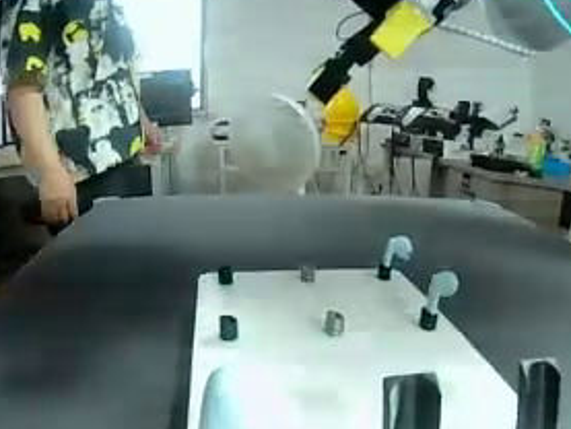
[request] What's the depth of the spot at (x=122, y=285) in this frame?
[reply] 12.5 inches
[request] How far does the camera sit from the spot at (x=124, y=351)?
[reply] 8.8 inches
[request] Report the depth difference of the spot at (x=231, y=79) with respect to the spot at (x=372, y=324).
[reply] 95.0 inches
[request] Quick check: how far is the spot at (x=456, y=194) from the spot at (x=149, y=75)?
[reply] 65.0 inches
[request] Less than 40 inches from the camera: is that where the spot at (x=149, y=75) is? True or false?
[reply] false
